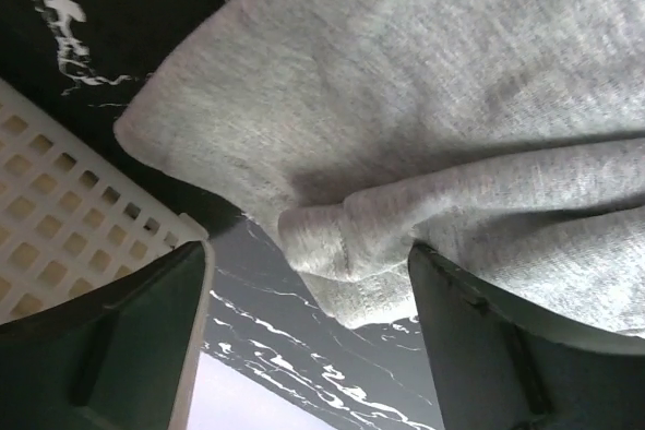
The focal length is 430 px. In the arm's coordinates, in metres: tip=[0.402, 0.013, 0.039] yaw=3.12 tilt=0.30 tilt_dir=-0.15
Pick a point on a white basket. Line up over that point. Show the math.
White basket: at (56, 225)
Going straight down, the gripper lands at: (306, 251)
Error right in the picture ≈ -0.085 m
Error up in the picture ≈ 0.007 m
Picture right, in the arm's axes = (cos(yaw), sin(yaw)) = (cos(3.12), sin(3.12)) = (-1.000, 0.022)
Picture up, in the arm's axes = (-sin(yaw), cos(yaw)) = (-0.022, -1.000)
Move = error right · picture right + error up · picture up = -0.085 · (-1.000, 0.022) + 0.007 · (-0.022, -1.000) = (0.085, -0.009) m
New position = tip + move = (0.402, 0.013) + (0.085, -0.009) = (0.487, 0.004) m
Length of the move = √(0.085² + (-0.009)²) = 0.085 m
Lined up before the move (within 0.02 m)? 0.085 ≥ 0.02, so no
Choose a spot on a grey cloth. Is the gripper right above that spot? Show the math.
Grey cloth: at (446, 88)
Going straight down, the gripper lands at: (306, 251)
Error right in the picture ≈ 0.032 m
Error up in the picture ≈ 0.060 m
Picture right, in the arm's axes = (cos(yaw), sin(yaw)) = (cos(3.12), sin(3.12)) = (-1.000, 0.022)
Picture up, in the arm's axes = (-sin(yaw), cos(yaw)) = (-0.022, -1.000)
Move = error right · picture right + error up · picture up = 0.032 · (-1.000, 0.022) + 0.060 · (-0.022, -1.000) = (-0.033, -0.059) m
New position = tip + move = (0.402, 0.013) + (-0.033, -0.059) = (0.369, -0.046) m
Length of the move = √((-0.033)² + (-0.059)²) = 0.068 m
Lined up (within 0.02 m)? 0.068 ≥ 0.02, so no
